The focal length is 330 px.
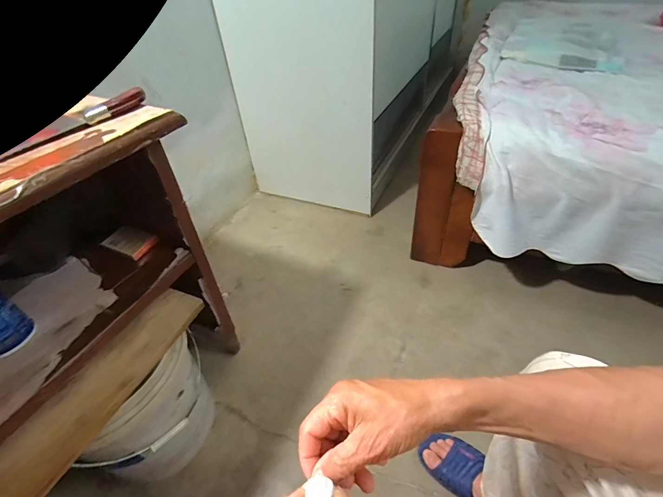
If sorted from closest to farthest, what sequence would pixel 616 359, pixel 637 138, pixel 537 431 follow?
1. pixel 537 431
2. pixel 637 138
3. pixel 616 359

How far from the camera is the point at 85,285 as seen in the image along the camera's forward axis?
2.038 feet

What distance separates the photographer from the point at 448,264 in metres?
1.167

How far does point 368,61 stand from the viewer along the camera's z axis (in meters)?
0.949

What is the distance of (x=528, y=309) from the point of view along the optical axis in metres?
1.031

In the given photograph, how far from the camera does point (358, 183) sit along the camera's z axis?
1298mm

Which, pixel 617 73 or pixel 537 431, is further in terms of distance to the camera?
pixel 617 73

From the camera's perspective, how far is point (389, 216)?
127.2cm

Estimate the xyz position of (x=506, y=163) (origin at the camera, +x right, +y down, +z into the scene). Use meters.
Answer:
(0.429, -0.208, 0.816)

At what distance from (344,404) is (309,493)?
0.067 metres

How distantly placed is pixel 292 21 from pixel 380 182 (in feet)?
2.009

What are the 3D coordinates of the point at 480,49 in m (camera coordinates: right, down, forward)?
(0.492, -0.657, 1.100)

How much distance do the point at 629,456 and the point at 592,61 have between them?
136.2 centimetres

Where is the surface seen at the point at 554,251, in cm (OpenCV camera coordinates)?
(59.7, 0.8, 89.1)

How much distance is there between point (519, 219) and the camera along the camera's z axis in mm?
875

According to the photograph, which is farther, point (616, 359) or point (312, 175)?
point (312, 175)

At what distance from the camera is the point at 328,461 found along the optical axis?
0.271 meters

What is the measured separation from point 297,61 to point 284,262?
2.198 ft

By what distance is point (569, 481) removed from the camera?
0.367 metres

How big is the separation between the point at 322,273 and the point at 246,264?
26.5 centimetres

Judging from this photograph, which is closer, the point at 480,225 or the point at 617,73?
the point at 480,225

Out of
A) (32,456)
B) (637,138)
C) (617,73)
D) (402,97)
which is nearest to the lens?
(32,456)

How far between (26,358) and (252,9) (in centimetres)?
106.7
